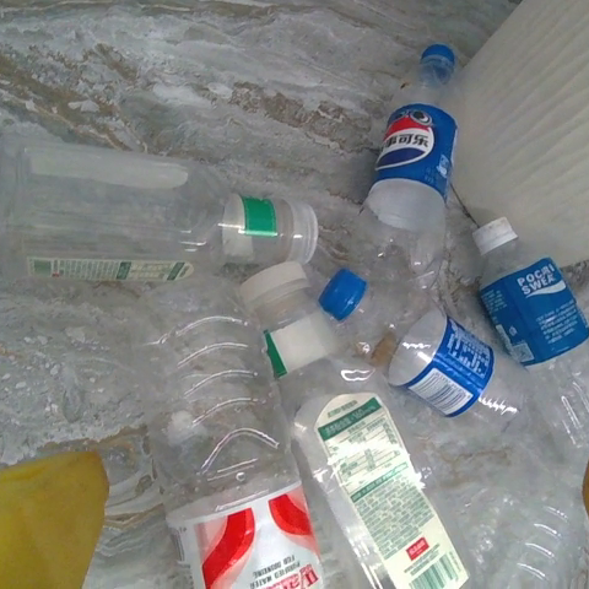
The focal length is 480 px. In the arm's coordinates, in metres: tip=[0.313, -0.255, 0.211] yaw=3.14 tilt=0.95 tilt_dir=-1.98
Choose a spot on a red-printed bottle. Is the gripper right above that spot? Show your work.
Red-printed bottle: pixel (238, 522)
Where the gripper would land: (185, 486)
Offset right in the picture: about 0.022 m
Offset up in the picture: about -0.014 m
Picture right, in the arm's axes = (cos(yaw), sin(yaw)) = (cos(3.14), sin(3.14)) = (-1.000, 0.002)
Picture up, in the arm's axes = (-sin(yaw), cos(yaw)) = (-0.002, -1.000)
Move = offset right * picture right + offset up * picture up = 0.022 * (-1.000, 0.002) + (-0.014) * (-0.002, -1.000) = (-0.022, 0.014) m
Goal = tip + move = (0.313, -0.255) + (-0.022, 0.014) = (0.291, -0.241) m
Distance to move = sqrt((-0.022)^2 + 0.014^2) = 0.026 m
Lined up (within 0.02 m)? 0.026 >= 0.02, so no
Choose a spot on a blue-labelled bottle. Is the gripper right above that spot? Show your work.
Blue-labelled bottle: pixel (530, 303)
Where the gripper would land: (185, 486)
Offset right in the picture: about 0.236 m
Offset up in the picture: about 0.127 m
Picture right, in the arm's axes = (cos(yaw), sin(yaw)) = (cos(3.14), sin(3.14)) = (-1.000, 0.002)
Picture up, in the arm's axes = (-sin(yaw), cos(yaw)) = (-0.002, -1.000)
Move = offset right * picture right + offset up * picture up = 0.236 * (-1.000, 0.002) + 0.127 * (-0.002, -1.000) = (-0.236, -0.127) m
Goal = tip + move = (0.313, -0.255) + (-0.236, -0.127) = (0.077, -0.382) m
Distance to move = sqrt((-0.236)^2 + (-0.127)^2) = 0.268 m
Lined up (within 0.02 m)? 0.268 >= 0.02, so no
